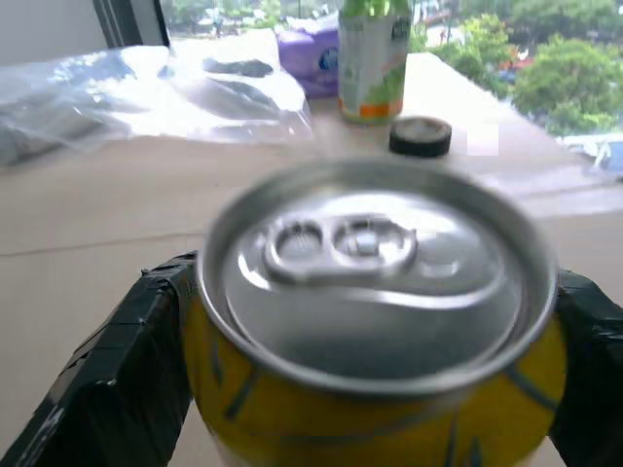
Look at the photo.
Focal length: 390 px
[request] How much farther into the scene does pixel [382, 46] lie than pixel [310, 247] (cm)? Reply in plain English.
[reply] By about 26.8 cm.
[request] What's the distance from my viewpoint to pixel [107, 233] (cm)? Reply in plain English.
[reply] About 25.6 cm from the camera.
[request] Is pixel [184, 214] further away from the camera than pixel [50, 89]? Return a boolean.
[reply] false
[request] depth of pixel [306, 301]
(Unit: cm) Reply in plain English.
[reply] Pixel [306, 301] sits about 6.2 cm away.
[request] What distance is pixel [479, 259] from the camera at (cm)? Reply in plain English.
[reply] Estimated at 6.7 cm.
